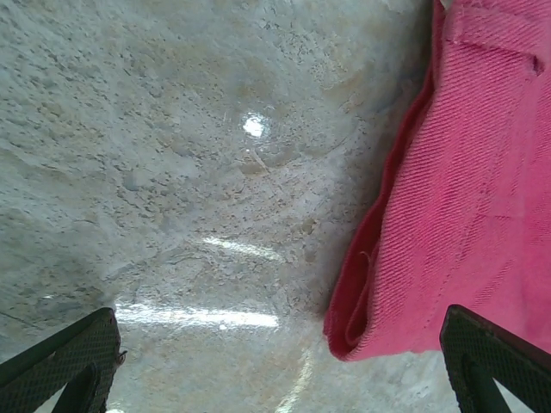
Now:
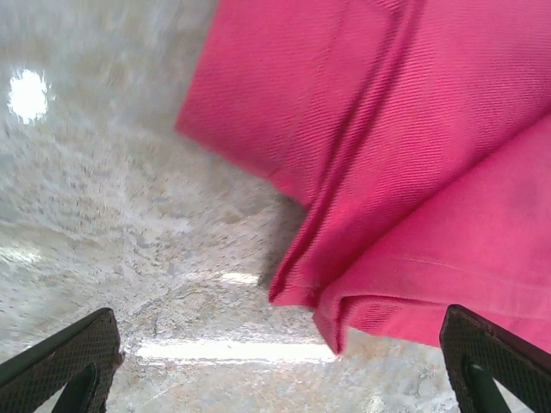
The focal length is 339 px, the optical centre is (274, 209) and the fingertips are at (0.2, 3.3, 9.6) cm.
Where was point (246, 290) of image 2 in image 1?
[253, 261]
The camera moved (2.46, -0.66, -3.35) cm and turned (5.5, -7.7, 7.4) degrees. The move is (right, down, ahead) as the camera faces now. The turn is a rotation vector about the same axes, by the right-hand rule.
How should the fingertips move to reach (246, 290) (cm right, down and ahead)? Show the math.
In image 1: (253, 261)
Lens distortion: small
With the camera's turn undone = (253, 261) rotated by (-5.5, 7.7, -7.4) degrees = (308, 294)
Disparity in x = 308 − 246 = 62 px
Pixels from centre = 308 − 274 = 34 px
Depth = (focal length × move right − pixels from centre × move ahead) / disparity = (339 × 2.46 − 34 × (-3.35)) / 62 = (833.94 − (-113.9)) / 62 = 947.84 / 62 = 15.3 cm
Right of the camera = (x − centre x) × depth / focal length = (246 − 274) × 15.3 / 339 = -1.3 cm
Down from the camera = (y − centre y) × depth / focal length = (290 − 209) × 15.3 / 339 = 3.7 cm
From the fingertips = (right, down, depth) − fingertips = (-1.3, 3.7, 15.3) − (0.2, 3.3, 9.6) = (-1.5, 0.4, 5.7) cm
Between the fingers? no
